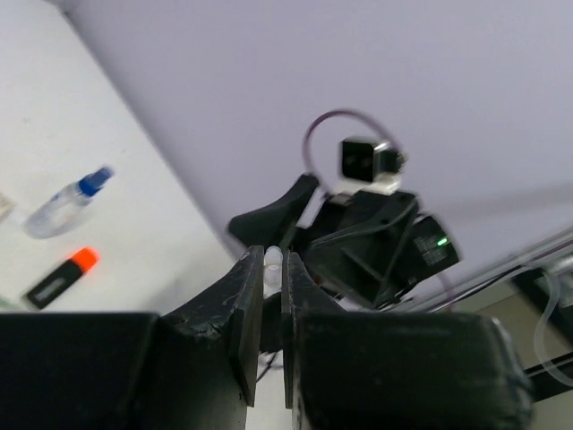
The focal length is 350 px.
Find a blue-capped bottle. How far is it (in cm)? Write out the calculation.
Location: (50, 219)
Endpoints: (61, 191), (78, 212)
Apparent size = sqrt((78 - 61)^2 + (212 - 191)^2) = 27 px
Real size ≈ 3.0 cm
Depth = focal length * real size / apparent size = 350 * 3.0 / 27 = 38.9 cm
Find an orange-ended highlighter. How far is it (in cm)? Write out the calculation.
Location: (72, 269)
Endpoints: (56, 269), (69, 286)
Apparent size = sqrt((69 - 56)^2 + (286 - 269)^2) = 21 px
Real size ≈ 2.5 cm
Depth = focal length * real size / apparent size = 350 * 2.5 / 21 = 41.7 cm
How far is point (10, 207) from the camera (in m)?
0.394
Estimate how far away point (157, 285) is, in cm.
55.8
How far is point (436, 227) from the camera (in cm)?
34.7
